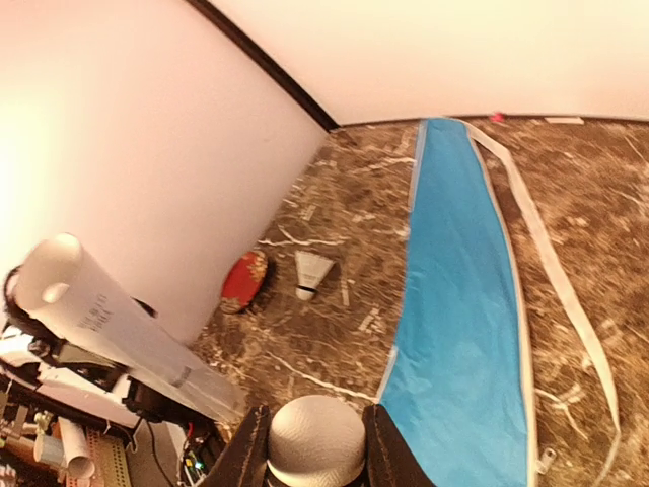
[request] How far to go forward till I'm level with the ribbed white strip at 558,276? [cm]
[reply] 21.1 cm
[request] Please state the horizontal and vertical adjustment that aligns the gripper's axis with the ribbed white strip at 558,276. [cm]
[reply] 26.6 cm right, 8.2 cm down
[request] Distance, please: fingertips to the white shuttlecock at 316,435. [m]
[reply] 0.014 m
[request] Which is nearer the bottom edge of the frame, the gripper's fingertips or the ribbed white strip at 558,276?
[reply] the gripper's fingertips
